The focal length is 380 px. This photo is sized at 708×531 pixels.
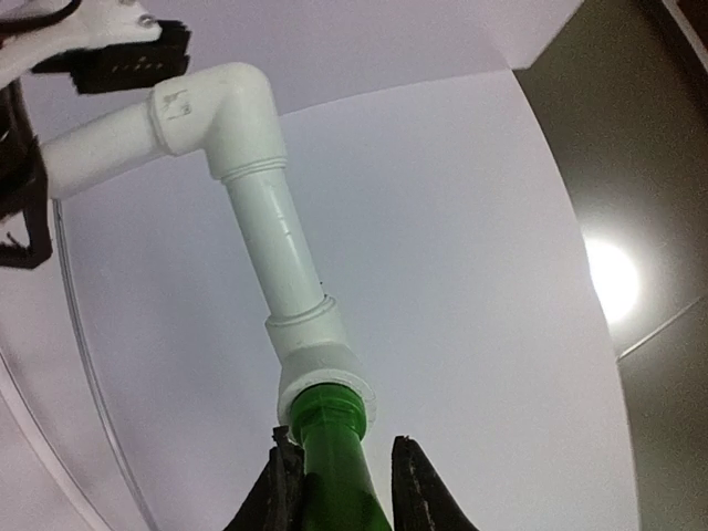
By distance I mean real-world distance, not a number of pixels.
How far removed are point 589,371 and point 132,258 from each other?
86.1cm

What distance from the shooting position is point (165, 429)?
0.531 metres

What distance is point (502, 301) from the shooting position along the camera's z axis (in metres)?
0.622

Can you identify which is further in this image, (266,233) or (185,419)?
(185,419)

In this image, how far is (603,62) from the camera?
761 millimetres

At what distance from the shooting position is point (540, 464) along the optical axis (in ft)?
1.927

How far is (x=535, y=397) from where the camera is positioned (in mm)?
605

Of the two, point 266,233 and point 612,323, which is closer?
point 266,233

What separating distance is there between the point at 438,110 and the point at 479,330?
40.7cm

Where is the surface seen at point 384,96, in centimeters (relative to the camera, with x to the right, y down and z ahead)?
(7.1, -31.1, 65.2)

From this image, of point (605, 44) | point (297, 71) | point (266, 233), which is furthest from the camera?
point (605, 44)

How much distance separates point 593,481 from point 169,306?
887 millimetres

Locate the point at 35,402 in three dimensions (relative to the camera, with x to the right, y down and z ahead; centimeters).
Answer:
(-39.5, 17.3, 35.4)

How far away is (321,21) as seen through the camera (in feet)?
1.382

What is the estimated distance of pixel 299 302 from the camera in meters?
0.155

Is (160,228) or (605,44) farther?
(605,44)

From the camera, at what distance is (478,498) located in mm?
566

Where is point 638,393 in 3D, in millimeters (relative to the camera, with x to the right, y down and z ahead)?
(664, 288, 655)

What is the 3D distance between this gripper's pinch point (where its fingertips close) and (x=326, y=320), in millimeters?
70

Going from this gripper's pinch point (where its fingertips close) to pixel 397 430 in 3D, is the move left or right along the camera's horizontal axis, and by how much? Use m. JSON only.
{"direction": "right", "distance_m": 0.081}

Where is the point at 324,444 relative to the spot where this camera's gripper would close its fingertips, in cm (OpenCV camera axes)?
(-0.9, 0.3, 1.4)

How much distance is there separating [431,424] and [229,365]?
338 millimetres

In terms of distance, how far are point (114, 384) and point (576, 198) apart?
0.937 metres

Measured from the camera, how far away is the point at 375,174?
0.628m

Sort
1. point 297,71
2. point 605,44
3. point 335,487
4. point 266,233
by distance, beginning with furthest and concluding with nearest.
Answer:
point 605,44 > point 297,71 > point 266,233 > point 335,487

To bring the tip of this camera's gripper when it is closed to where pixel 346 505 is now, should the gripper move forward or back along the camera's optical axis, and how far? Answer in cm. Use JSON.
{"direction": "back", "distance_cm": 1.7}

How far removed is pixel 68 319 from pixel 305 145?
491mm
